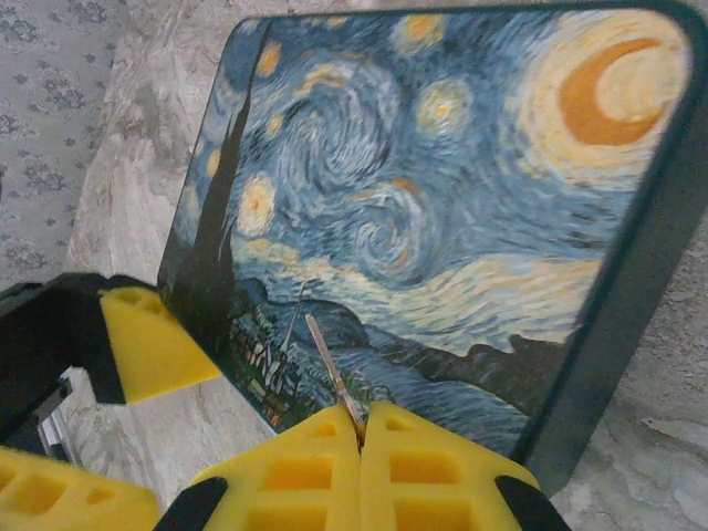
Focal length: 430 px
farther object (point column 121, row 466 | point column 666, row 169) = point column 121, row 466
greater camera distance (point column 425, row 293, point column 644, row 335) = point column 644, row 335
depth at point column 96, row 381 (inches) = 8.0
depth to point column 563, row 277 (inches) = 3.1
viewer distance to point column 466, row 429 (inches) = 3.5
